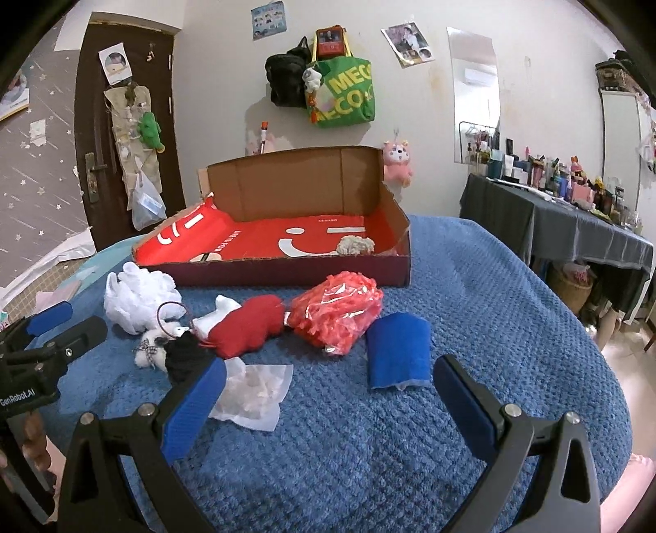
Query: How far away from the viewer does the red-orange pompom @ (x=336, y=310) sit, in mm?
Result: 172 millimetres
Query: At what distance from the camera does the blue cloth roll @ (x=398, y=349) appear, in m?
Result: 0.172 metres
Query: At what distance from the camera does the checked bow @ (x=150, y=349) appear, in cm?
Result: 17.6 centimetres
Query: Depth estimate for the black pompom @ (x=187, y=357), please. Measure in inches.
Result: 6.2 inches
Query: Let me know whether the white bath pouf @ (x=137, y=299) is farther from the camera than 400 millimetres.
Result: no
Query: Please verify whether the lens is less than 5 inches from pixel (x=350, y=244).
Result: no
